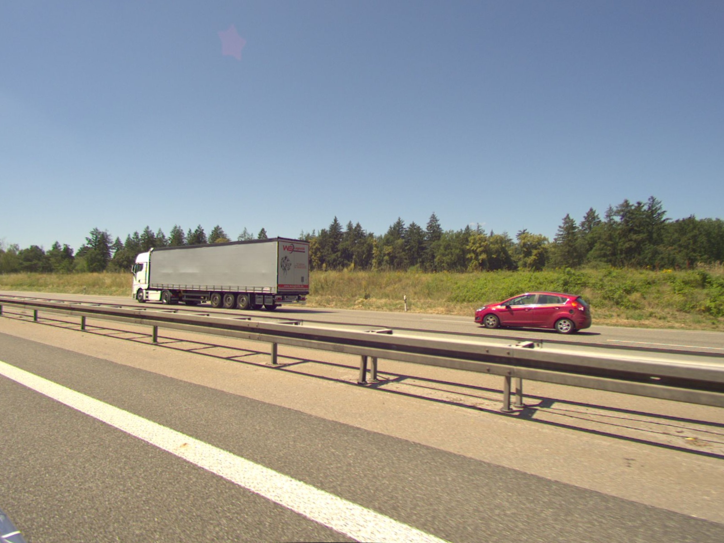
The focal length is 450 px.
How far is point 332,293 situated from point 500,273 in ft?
39.3

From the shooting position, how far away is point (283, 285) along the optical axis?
23574 millimetres

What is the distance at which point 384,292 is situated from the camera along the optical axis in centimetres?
3261

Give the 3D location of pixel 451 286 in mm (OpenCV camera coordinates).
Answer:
(5864, 948, 30294)

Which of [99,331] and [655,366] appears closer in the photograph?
[655,366]

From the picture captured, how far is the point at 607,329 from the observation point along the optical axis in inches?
597

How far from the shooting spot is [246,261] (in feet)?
83.6

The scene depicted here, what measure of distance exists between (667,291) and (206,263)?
25.4m

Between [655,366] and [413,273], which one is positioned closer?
[655,366]

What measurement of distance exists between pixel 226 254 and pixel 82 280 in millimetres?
49383

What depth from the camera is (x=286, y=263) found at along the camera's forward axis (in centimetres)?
2351

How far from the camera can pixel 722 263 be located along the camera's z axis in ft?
81.9

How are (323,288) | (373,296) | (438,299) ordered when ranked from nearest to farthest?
1. (323,288)
2. (438,299)
3. (373,296)

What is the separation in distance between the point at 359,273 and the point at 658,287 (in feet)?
64.9

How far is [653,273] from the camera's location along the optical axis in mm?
25253

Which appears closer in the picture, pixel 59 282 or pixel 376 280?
pixel 376 280

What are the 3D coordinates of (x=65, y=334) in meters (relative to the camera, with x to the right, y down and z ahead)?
(-7.36, 1.52, 10.74)

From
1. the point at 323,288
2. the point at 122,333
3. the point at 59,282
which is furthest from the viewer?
the point at 59,282

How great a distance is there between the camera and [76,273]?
71.2 meters

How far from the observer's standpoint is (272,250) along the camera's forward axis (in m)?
24.3

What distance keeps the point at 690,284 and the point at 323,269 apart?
59.8ft

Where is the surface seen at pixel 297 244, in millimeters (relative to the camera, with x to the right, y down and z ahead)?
(-3329, -1371, 22915)

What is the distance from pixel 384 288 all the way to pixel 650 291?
15883mm
